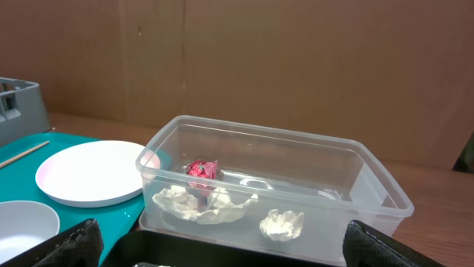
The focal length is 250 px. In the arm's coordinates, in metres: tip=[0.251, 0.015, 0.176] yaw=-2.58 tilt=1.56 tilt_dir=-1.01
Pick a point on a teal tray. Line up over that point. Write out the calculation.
Teal tray: pixel (8, 185)
Where the gripper would land: below the picture
Offset right in the picture: about -0.309 m
Offset up in the picture: about 0.247 m
Picture right, in the arm's axes = (cos(yaw), sin(yaw)) = (cos(-2.58), sin(-2.58)) = (-0.846, -0.533)
Picture up, in the arm's axes = (-sin(yaw), cos(yaw)) = (0.533, -0.846)
Move = offset right * picture right + offset up * picture up = -0.309 * (-0.846, -0.533) + 0.247 * (0.533, -0.846) = (0.393, -0.044) m
New position = tip + move = (0.251, 0.015) + (0.393, -0.044) = (0.644, -0.029) m
Length of the move = sqrt(0.393^2 + (-0.044)^2) = 0.395 m
Lined up to begin with (within 0.02 m)? 0.395 >= 0.02, so no
